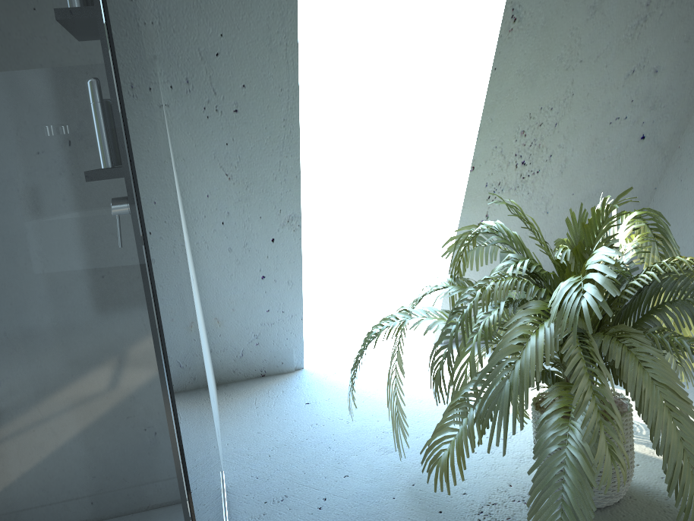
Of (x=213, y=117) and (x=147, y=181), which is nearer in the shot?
(x=147, y=181)

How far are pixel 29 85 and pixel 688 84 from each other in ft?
8.18

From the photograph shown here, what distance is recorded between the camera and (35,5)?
740 mm

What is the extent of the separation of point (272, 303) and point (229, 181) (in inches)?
27.5

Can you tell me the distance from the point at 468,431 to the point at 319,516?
2.19ft

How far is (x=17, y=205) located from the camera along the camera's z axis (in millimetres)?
736

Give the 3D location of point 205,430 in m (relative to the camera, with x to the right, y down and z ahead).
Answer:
(-0.32, 0.39, 1.55)

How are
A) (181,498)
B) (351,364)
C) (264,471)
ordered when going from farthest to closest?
(351,364) → (264,471) → (181,498)

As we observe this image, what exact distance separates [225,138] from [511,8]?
101 centimetres

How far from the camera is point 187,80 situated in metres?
2.04

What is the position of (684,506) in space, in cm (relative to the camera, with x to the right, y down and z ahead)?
(72, 53, 143)

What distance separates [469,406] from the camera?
1619 millimetres

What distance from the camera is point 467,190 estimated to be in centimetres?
267

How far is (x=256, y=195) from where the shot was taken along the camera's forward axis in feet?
7.95

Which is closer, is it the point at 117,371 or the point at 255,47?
the point at 117,371

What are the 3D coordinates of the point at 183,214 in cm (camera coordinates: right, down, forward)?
(-55, -16, 229)

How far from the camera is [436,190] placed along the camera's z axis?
3004mm

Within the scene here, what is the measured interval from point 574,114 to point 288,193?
111 cm

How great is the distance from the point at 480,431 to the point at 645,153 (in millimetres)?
1750

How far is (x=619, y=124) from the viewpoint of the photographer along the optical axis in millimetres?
2607

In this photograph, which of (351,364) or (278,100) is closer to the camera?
(278,100)

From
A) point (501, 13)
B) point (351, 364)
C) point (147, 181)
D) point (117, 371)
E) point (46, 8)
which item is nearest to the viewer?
point (46, 8)

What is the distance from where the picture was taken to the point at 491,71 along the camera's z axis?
2280 mm
